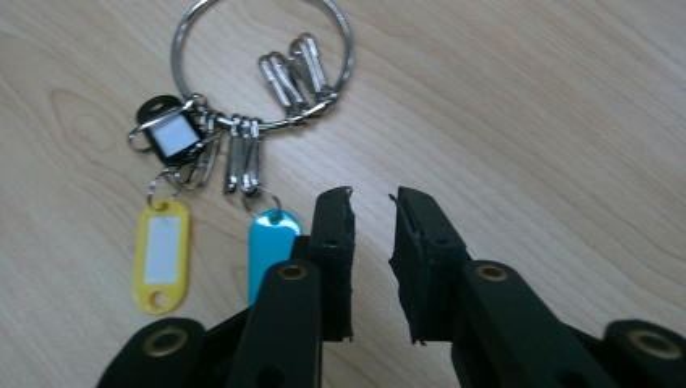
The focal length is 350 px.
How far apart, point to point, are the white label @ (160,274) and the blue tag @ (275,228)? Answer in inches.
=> 2.0 inches
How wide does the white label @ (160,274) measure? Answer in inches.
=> 0.5 inches
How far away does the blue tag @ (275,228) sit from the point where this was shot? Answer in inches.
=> 5.8 inches
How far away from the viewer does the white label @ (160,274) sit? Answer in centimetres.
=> 14.3 centimetres
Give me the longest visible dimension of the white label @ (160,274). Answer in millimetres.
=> 27 millimetres
